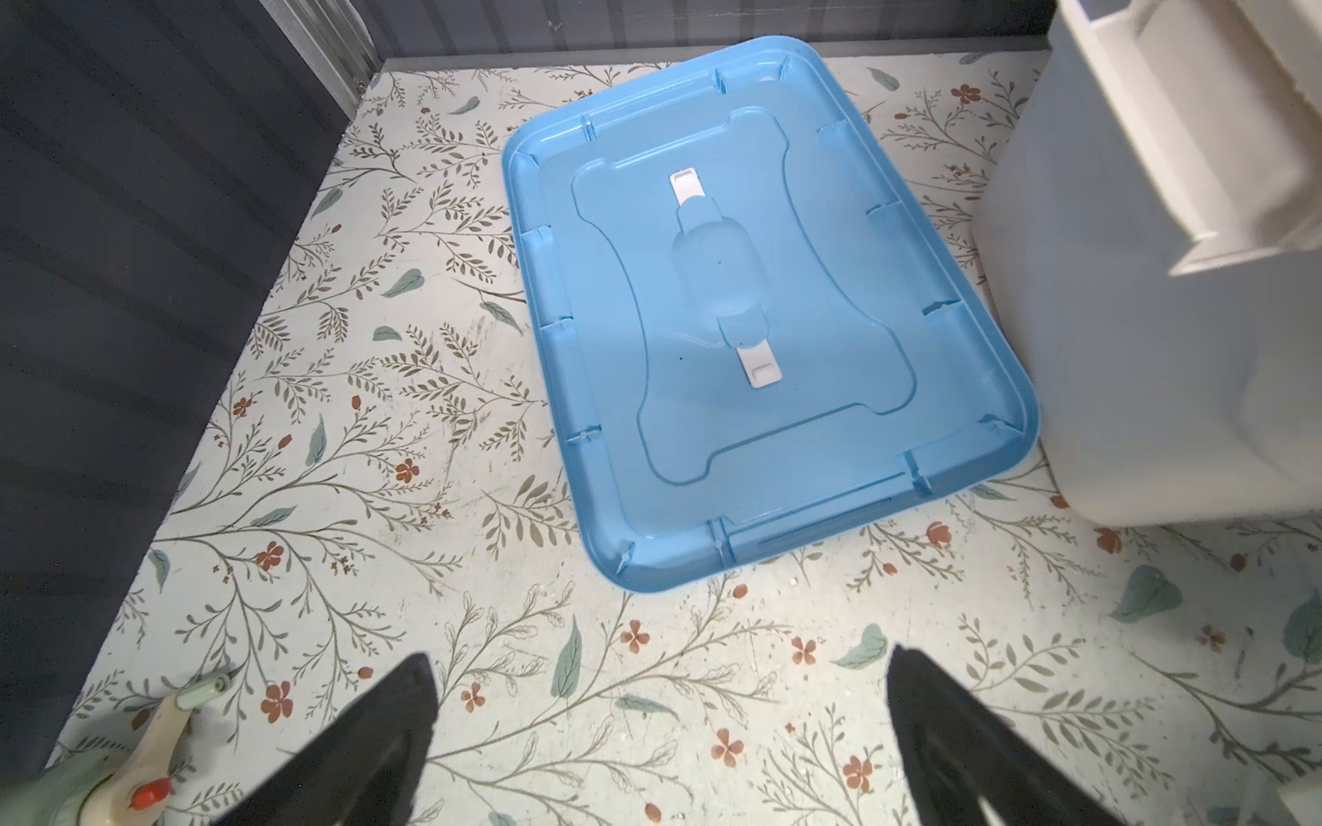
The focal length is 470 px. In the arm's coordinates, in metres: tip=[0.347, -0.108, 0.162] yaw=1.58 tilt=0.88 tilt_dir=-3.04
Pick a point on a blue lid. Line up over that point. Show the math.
Blue lid: pixel (787, 383)
Where the gripper would land: (692, 649)
Error right in the picture ≈ 0.059 m
Error up in the picture ≈ 0.129 m
Picture right, in the arm's axes = (cos(yaw), sin(yaw)) = (cos(1.58), sin(1.58)) = (-0.009, 1.000)
Picture up, in the arm's axes = (-sin(yaw), cos(yaw)) = (-1.000, -0.009)
Move = error right × picture right + error up × picture up = 0.059 × (-0.009, 1.000) + 0.129 × (-1.000, -0.009) = (-0.130, 0.058) m
Target = tip + move = (0.347, -0.108) + (-0.130, 0.058) = (0.217, -0.050) m
Distance to move = √((-0.130)² + 0.058²) = 0.142 m
Already lined up (within 0.02 m)? 0.142 ≥ 0.02, so no
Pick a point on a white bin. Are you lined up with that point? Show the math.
White bin: pixel (1172, 345)
Where the gripper would land: (692, 649)
Error right in the picture ≈ 0.170 m
Error up in the picture ≈ 0.089 m
Picture right, in the arm's axes = (cos(yaw), sin(yaw)) = (cos(1.58), sin(1.58)) = (-0.009, 1.000)
Picture up, in the arm's axes = (-sin(yaw), cos(yaw)) = (-1.000, -0.009)
Move = error right × picture right + error up × picture up = 0.170 × (-0.009, 1.000) + 0.089 × (-1.000, -0.009) = (-0.091, 0.169) m
Target = tip + move = (0.347, -0.108) + (-0.091, 0.169) = (0.256, 0.061) m
Distance to move = √((-0.091)² + 0.169²) = 0.192 m
Lined up (within 0.02 m)? 0.192 ≥ 0.02, so no
